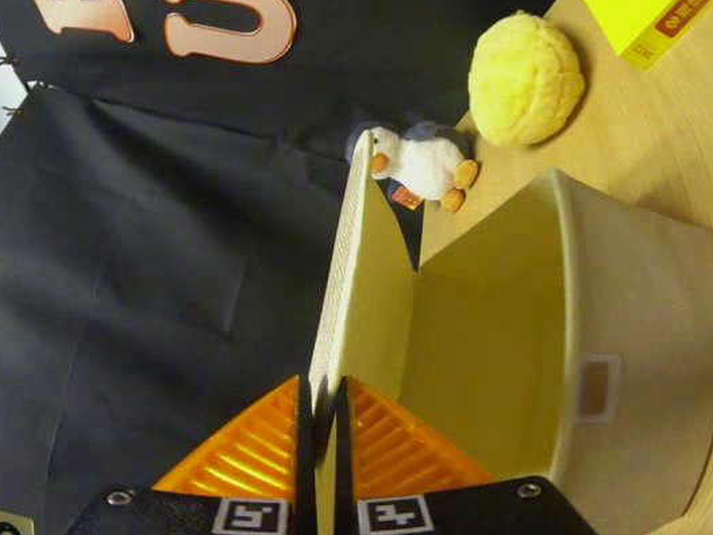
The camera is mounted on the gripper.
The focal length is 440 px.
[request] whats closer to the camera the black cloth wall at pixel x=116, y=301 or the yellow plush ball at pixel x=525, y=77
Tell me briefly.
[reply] The yellow plush ball, I think.
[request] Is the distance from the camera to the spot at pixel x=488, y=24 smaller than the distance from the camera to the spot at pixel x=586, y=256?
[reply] no
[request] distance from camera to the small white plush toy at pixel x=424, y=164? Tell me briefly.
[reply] Depth: 27.1 inches.
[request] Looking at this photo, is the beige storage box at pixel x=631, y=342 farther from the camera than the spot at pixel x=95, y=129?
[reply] no
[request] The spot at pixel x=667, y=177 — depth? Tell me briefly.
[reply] The camera is 12.1 inches from the spot at pixel x=667, y=177.
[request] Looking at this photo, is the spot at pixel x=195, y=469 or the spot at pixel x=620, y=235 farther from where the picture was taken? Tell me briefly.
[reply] The spot at pixel x=620, y=235, by depth.
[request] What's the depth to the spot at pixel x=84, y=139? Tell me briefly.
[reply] 41.1 inches.
